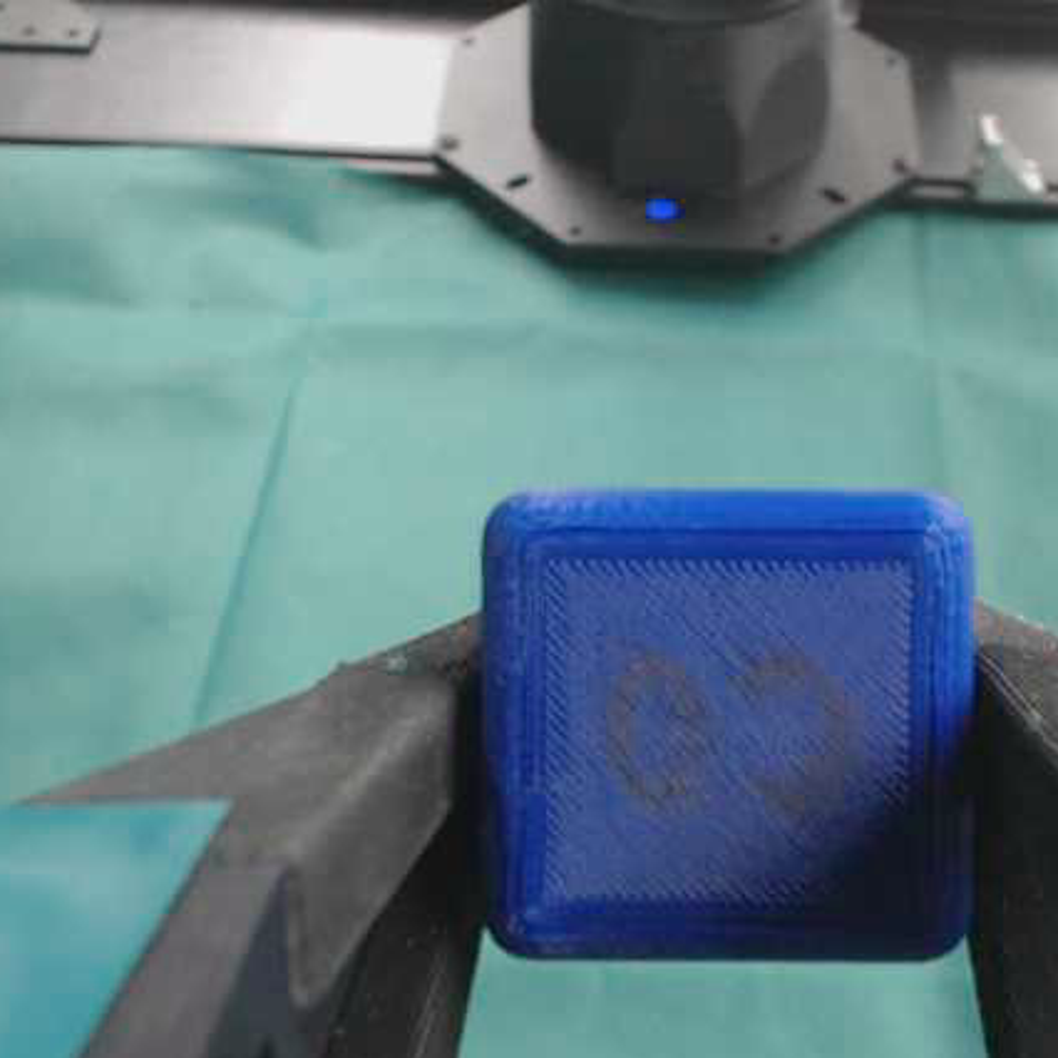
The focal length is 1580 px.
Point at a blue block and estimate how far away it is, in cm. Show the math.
Location: (728, 706)
Edges: (488, 725), (967, 725)
Apparent span = 967 - 488 = 479 px
Actual span ~ 4.2 cm
Distance = focal length * actual span / apparent span = 1580 * 4.2 / 479 = 13.9 cm
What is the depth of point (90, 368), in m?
0.570
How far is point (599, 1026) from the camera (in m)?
0.419
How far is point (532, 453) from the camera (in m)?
0.553
